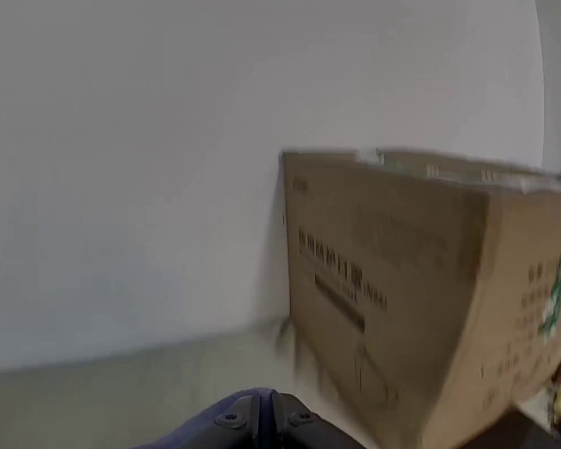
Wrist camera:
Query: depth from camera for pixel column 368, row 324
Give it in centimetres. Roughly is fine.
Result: 47
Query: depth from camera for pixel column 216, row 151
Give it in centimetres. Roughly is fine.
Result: 76
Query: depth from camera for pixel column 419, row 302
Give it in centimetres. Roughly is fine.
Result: 36
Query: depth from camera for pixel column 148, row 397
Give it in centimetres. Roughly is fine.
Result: 59
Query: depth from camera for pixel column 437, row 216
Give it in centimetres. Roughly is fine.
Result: 32
